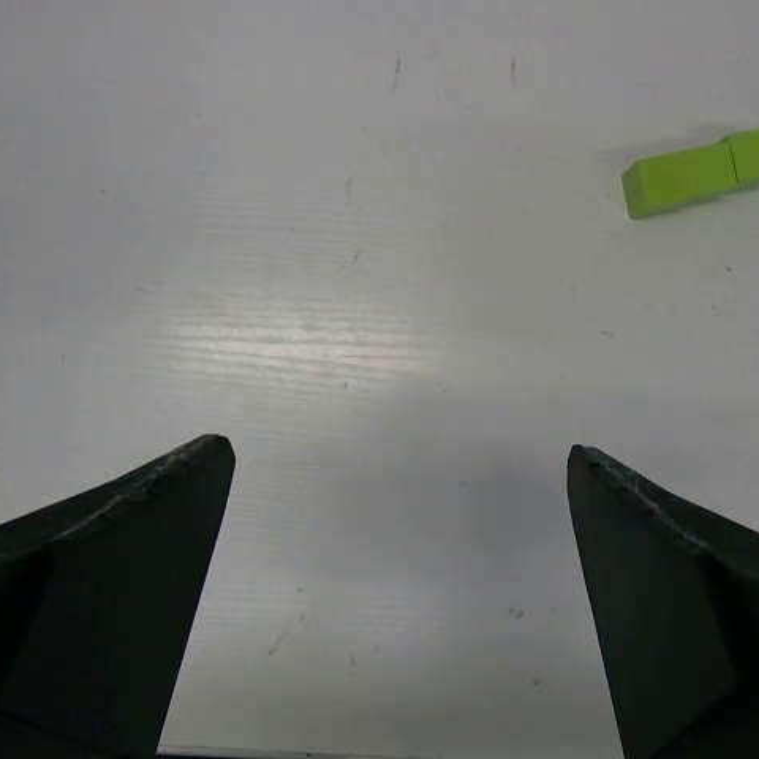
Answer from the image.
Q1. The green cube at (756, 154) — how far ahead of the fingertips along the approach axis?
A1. 21.7 cm

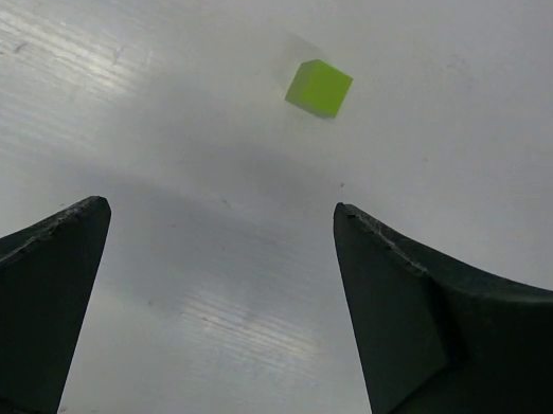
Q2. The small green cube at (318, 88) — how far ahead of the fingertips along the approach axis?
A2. 10.0 cm

